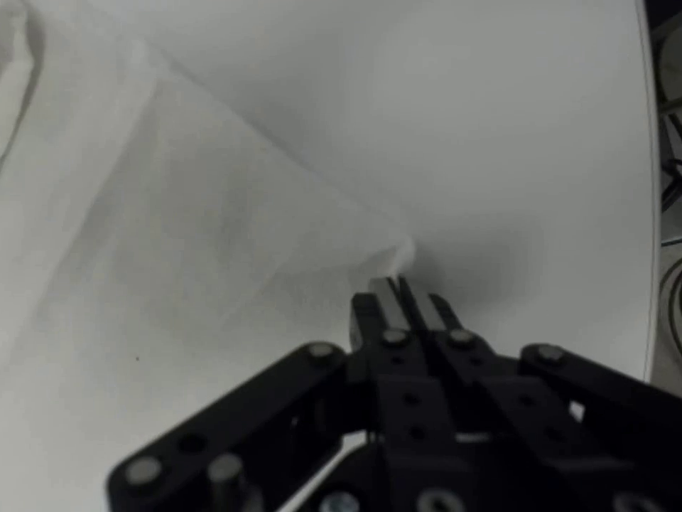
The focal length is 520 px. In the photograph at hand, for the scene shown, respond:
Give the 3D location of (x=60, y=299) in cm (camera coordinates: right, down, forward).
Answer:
(-12.0, 1.9, 21.5)

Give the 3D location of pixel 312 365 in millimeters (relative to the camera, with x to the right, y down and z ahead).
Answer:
(-7, 24, 115)

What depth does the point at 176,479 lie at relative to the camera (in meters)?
0.082

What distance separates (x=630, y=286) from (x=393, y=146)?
85mm

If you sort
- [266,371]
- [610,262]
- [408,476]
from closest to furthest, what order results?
[408,476]
[266,371]
[610,262]

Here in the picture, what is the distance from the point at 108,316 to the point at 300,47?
132 mm

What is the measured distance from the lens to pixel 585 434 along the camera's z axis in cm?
9.3

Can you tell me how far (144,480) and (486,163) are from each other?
0.134m

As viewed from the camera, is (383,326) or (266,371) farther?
(383,326)

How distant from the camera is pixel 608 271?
0.549ft

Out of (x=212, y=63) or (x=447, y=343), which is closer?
(x=447, y=343)

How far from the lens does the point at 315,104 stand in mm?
178

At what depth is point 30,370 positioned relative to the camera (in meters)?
0.226

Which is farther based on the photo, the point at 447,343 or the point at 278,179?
the point at 278,179

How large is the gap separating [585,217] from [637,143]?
2.5 centimetres

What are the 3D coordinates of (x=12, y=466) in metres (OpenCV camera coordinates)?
(-0.159, 0.102, 0.240)

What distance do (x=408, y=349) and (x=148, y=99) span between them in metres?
0.135

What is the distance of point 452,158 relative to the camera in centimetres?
17.1

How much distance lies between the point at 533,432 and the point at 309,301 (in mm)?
108

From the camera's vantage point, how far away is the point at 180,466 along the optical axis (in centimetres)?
8.5

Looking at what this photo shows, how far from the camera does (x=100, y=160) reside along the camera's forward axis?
0.652 feet

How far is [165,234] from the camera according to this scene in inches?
7.81

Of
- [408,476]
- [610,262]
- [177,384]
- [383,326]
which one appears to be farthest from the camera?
[177,384]
